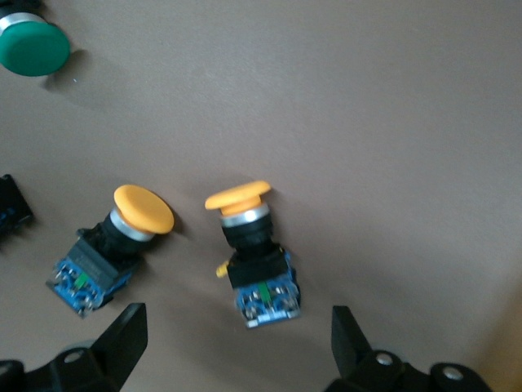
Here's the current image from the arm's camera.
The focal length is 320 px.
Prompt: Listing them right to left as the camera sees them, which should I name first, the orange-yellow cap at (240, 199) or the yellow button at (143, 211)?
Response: the orange-yellow cap

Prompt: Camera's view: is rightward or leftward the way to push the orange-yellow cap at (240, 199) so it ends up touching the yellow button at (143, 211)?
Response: leftward

